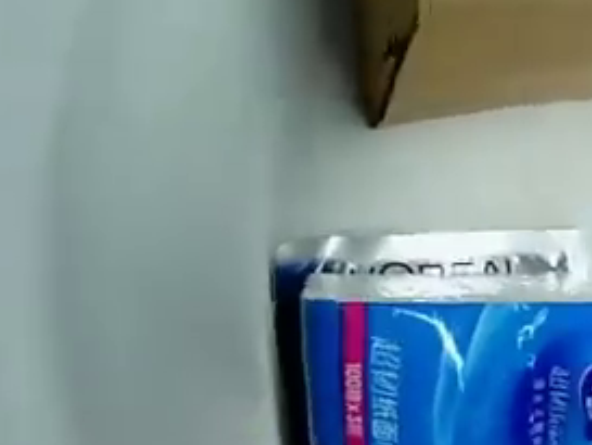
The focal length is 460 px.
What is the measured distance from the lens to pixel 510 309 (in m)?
0.093

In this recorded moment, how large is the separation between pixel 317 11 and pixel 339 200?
73 mm

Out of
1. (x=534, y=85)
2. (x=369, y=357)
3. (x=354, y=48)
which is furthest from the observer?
(x=354, y=48)

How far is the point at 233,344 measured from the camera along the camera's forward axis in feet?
0.534

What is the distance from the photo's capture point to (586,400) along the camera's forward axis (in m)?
0.088

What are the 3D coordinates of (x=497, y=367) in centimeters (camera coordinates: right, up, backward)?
(4.4, -3.3, -9.2)

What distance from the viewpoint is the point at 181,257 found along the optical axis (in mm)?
165

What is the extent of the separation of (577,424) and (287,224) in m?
0.113

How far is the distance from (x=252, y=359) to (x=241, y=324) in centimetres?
1.3

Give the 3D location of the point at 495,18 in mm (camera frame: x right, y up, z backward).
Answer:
(34, 40, -74)

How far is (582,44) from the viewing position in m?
0.087

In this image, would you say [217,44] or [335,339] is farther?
[217,44]

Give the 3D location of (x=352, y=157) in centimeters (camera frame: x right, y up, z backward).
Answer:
(1.9, 2.3, -16.0)

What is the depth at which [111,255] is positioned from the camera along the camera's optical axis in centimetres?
16.8

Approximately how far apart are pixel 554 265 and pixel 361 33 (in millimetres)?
112

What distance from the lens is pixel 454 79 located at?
0.363 ft

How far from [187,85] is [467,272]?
126mm

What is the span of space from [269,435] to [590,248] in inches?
5.76

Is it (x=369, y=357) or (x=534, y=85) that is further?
(x=534, y=85)

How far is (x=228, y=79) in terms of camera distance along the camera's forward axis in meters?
0.165

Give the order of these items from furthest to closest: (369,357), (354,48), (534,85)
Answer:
(354,48)
(534,85)
(369,357)

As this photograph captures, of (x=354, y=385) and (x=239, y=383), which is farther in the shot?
(x=239, y=383)

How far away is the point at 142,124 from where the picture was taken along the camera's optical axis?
16.7 centimetres
